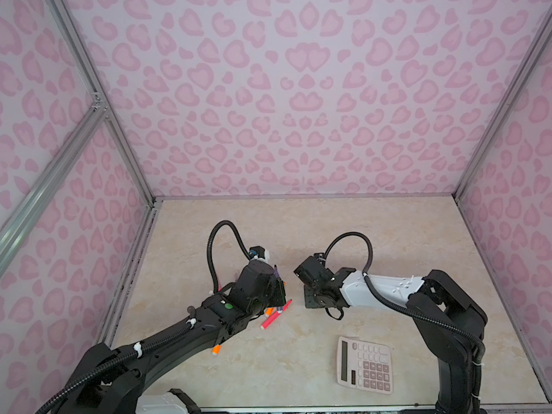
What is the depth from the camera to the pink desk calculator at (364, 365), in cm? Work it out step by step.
Opposite edges: (336, 360), (392, 370)
Real span ≈ 14.7 cm
Span in the image = sqrt((392 - 336)^2 + (370 - 360)^2) = 57 px
Focal length ≈ 320 px
Distance from the camera = focal length * real span / span in the image = 320 * 14.7 / 57 = 82.5 cm
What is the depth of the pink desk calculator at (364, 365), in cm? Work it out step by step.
Opposite edges: (360, 388), (369, 342)
Real span ≈ 11.6 cm
Span in the image = sqrt((369 - 360)^2 + (388 - 342)^2) = 47 px
Distance from the camera = focal length * real span / span in the image = 320 * 11.6 / 47 = 79.0 cm
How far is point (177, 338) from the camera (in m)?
0.51
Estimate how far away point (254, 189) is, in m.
1.25
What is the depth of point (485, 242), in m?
1.13
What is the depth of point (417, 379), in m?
0.82
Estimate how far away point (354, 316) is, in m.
0.93
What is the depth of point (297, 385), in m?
0.81
